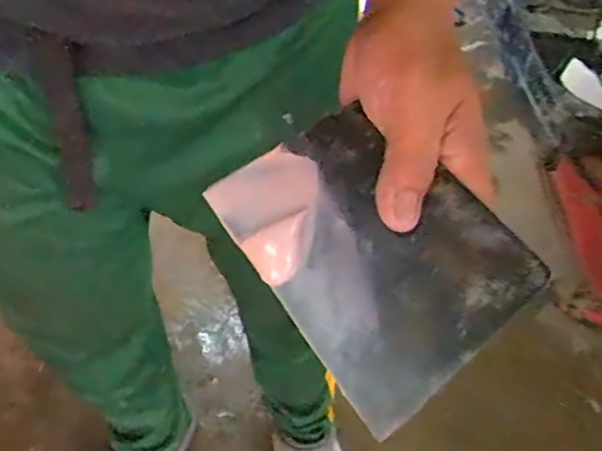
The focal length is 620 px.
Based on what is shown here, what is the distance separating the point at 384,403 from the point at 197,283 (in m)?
1.061

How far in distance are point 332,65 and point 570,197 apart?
59.9cm

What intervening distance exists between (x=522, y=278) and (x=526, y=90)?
1039mm

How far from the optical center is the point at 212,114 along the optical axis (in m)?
0.487

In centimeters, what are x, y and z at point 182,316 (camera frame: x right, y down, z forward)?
(-23.9, 18.5, 125.7)

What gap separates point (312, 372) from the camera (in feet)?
2.863

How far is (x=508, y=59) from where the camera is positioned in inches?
49.66

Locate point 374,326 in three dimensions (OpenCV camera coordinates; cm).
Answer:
(3.2, 4.4, 26.6)

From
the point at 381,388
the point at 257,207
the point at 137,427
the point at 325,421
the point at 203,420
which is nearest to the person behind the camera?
the point at 381,388

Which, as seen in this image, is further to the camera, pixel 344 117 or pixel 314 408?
pixel 314 408

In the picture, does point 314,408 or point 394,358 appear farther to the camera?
point 314,408

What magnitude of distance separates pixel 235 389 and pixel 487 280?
3.055ft

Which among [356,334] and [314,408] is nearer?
[356,334]

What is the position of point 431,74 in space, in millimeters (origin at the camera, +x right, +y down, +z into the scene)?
(59, -68, 279)

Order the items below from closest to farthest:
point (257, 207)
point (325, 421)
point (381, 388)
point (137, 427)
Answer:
point (381, 388) → point (257, 207) → point (137, 427) → point (325, 421)

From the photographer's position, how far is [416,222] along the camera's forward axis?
10.65 inches

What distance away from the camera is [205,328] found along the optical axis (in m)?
1.240

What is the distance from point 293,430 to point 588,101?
29.09 inches

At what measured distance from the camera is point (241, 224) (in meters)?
0.296

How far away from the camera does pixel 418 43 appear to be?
0.929 ft

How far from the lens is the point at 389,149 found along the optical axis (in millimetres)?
282

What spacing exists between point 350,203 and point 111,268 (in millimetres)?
391

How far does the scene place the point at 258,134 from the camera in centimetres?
50.9
